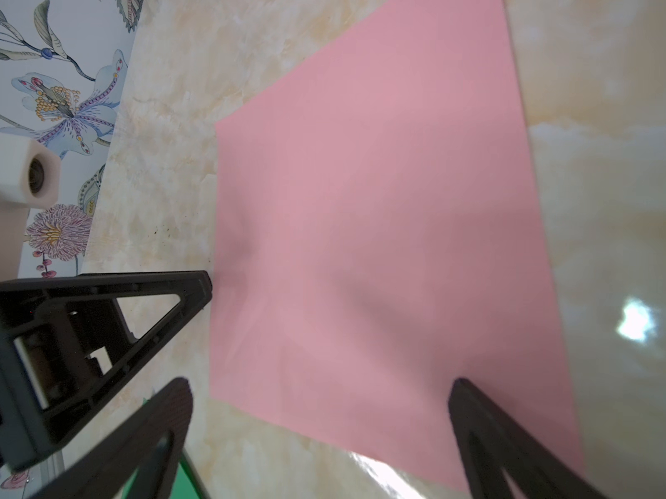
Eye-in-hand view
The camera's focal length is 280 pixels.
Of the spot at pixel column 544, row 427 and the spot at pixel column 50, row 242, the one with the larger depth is the spot at pixel column 50, row 242.
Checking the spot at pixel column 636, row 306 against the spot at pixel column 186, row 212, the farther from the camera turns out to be the spot at pixel column 186, row 212.
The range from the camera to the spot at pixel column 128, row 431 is sixty-nine millimetres.
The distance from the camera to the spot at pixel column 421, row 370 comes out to one hundred seven millimetres.
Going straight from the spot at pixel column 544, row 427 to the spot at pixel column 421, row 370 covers thirty-six millimetres.
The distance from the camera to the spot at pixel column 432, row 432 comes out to one hundred three millimetres.
